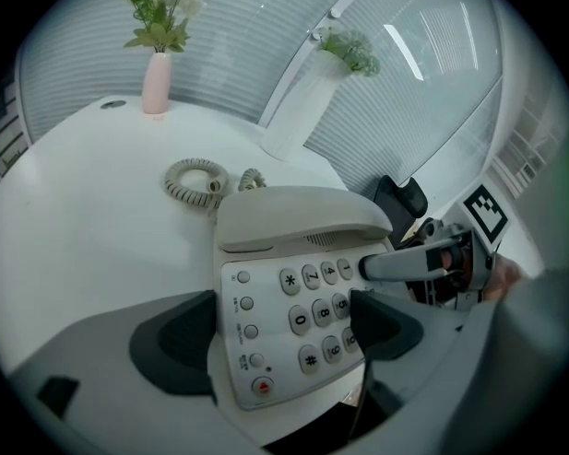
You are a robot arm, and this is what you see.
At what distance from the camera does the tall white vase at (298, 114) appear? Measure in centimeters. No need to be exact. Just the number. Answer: 21
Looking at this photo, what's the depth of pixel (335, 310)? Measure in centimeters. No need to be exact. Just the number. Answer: 9
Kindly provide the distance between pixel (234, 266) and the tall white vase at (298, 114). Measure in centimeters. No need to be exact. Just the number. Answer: 27
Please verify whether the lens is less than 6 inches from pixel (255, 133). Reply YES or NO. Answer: NO.
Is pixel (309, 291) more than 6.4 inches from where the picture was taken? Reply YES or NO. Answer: NO.
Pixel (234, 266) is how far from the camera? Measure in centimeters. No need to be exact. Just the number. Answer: 9
